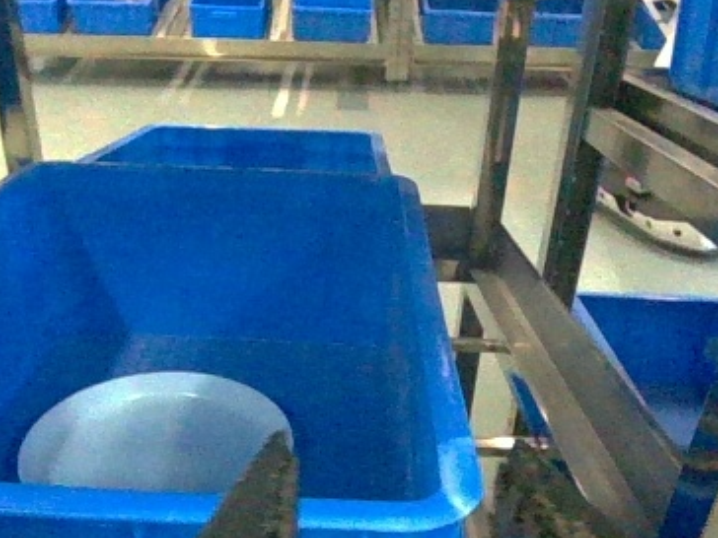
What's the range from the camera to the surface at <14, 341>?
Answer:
61.4 cm
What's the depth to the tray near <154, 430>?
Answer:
58.0 cm
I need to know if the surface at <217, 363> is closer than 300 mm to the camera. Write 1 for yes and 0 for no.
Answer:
0
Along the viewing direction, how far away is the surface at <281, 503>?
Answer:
9.5 cm
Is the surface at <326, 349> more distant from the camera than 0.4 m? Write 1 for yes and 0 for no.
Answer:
1
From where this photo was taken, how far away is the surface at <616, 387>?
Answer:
68.5 cm
